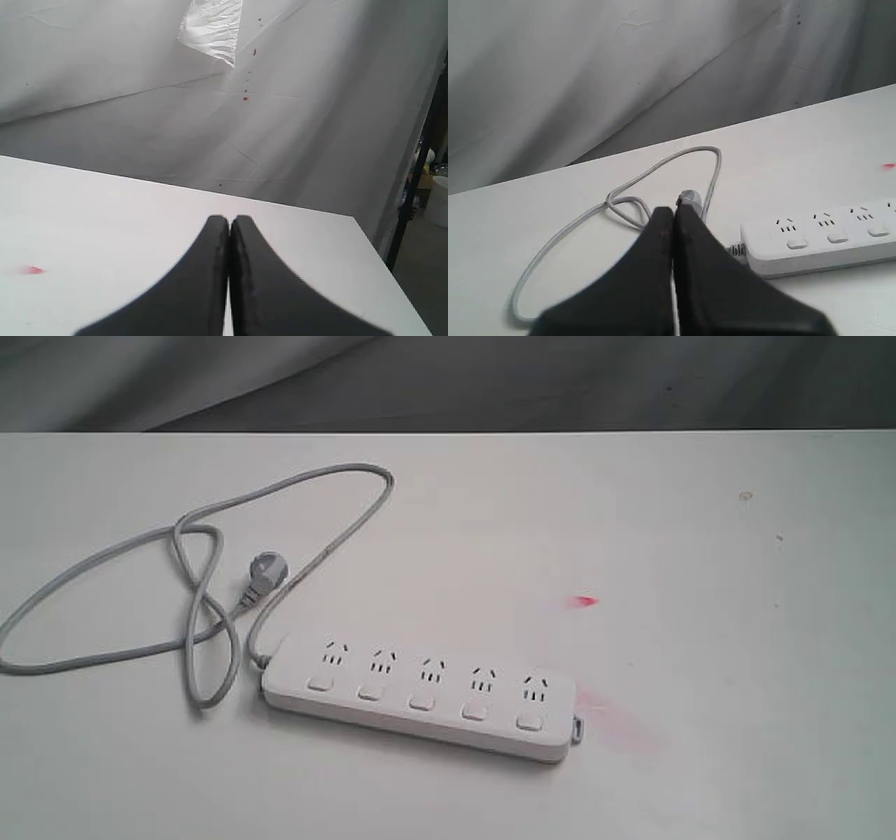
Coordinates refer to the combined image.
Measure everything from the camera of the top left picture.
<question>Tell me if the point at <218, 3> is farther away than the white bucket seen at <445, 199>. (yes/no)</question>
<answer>no</answer>
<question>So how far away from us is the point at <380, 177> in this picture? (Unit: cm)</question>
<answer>103.0 cm</answer>
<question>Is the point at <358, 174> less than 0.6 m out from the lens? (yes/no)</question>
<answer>no</answer>
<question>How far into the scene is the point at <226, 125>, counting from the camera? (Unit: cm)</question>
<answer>95.8 cm</answer>
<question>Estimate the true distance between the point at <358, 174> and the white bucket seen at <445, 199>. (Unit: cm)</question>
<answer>109.6 cm</answer>
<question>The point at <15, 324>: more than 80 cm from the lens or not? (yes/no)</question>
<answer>no</answer>
